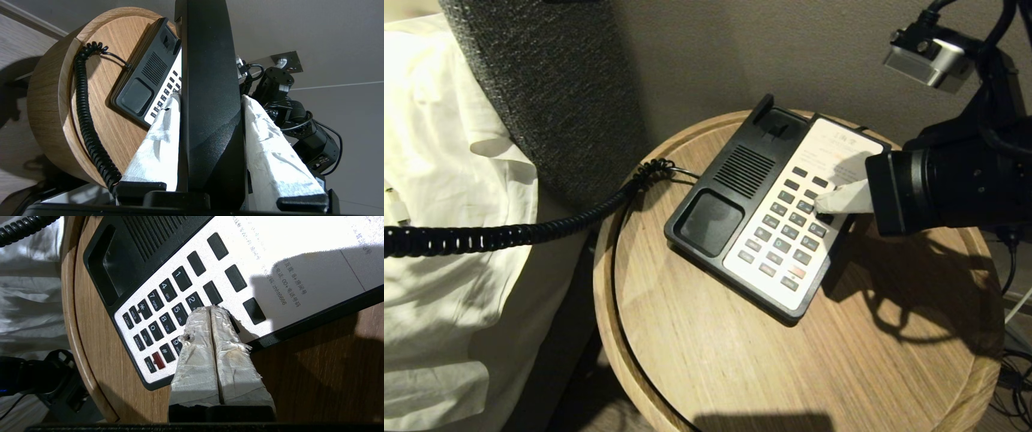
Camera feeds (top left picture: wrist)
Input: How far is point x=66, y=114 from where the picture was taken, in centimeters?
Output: 29.5 centimeters.
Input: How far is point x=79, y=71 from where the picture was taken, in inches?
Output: 12.1 inches.
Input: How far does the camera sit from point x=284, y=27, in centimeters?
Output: 58.3 centimeters.
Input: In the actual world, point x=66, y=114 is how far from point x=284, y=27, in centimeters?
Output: 60.8 centimeters.
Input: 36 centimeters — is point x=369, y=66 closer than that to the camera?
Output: No.
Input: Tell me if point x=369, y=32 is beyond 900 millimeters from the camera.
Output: No.
